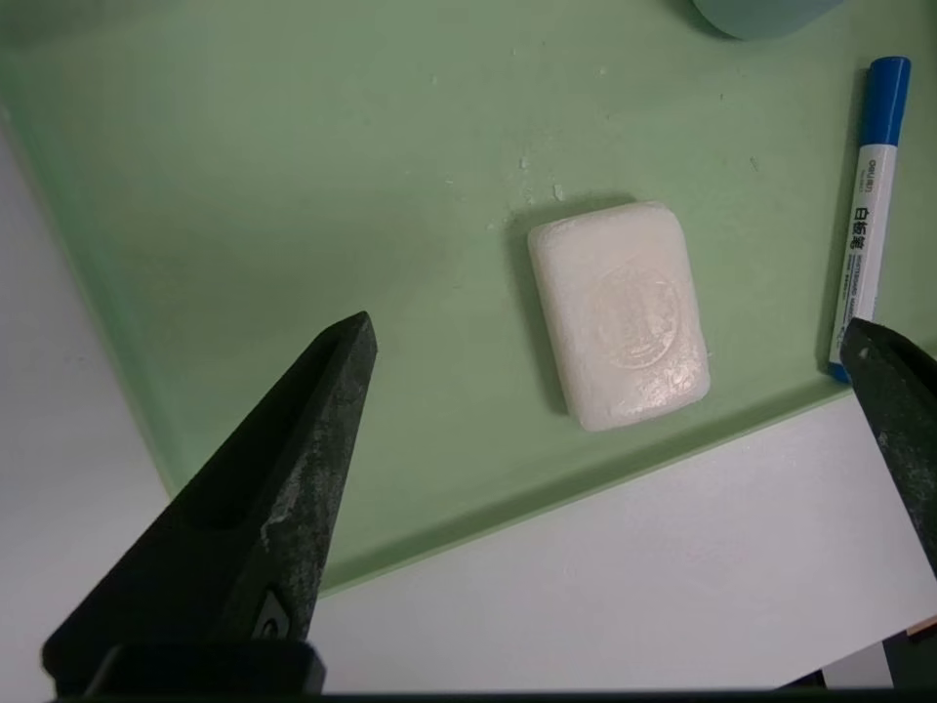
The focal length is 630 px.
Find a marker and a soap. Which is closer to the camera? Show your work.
Marker: at (866, 210), depth ≈ 27.9 cm
Soap: at (622, 312), depth ≈ 24.8 cm
Depths: 24.8 < 27.9
Closer to the camera: soap
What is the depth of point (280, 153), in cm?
24.0
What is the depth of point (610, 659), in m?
0.297
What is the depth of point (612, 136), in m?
0.266
